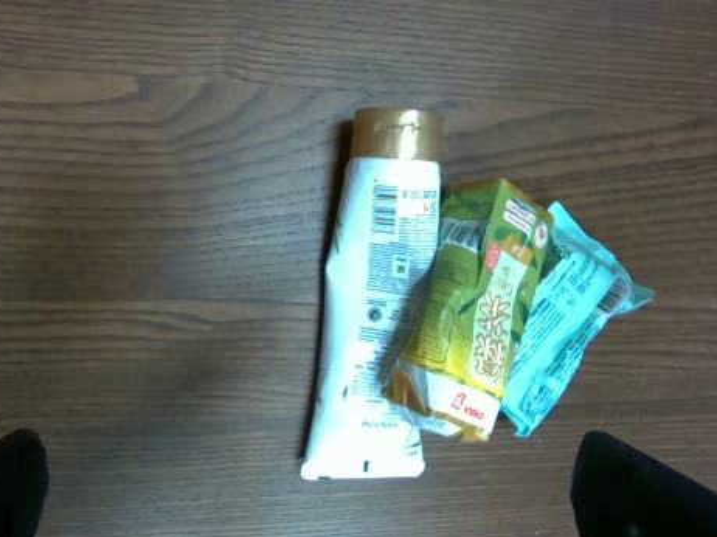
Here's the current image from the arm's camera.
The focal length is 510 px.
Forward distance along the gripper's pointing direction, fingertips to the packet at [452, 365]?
13 centimetres
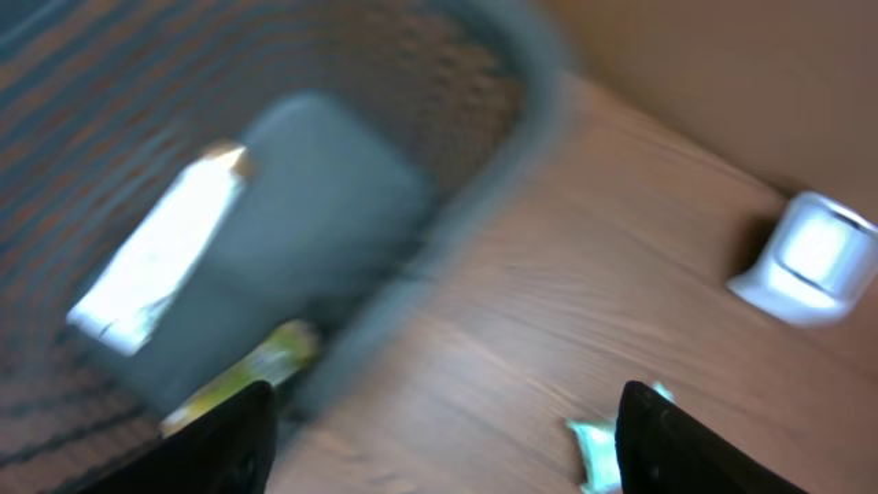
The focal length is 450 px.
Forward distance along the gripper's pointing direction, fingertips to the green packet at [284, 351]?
24 centimetres
